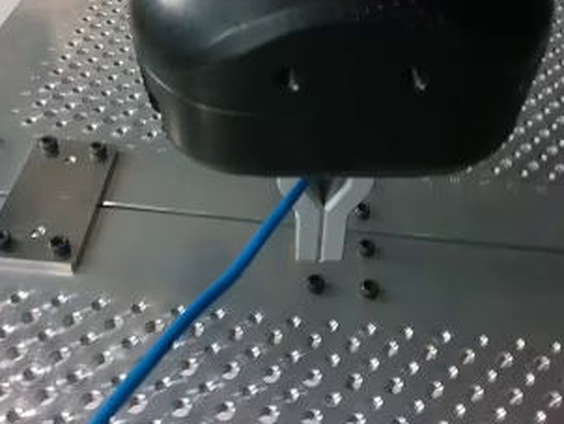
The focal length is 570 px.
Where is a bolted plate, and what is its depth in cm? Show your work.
Position in the image: (47, 208)
Edge pixels: (10, 192), (93, 224)
Apparent span = √((93 − 10)² + (224 − 192)²) = 89 px
True span ≈ 5.4 cm
Distance = focal length × true span ÷ apparent span = 570 × 5.4 ÷ 89 = 34.6 cm
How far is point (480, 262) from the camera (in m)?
0.339
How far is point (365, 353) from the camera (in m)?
0.288
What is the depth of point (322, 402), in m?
0.267
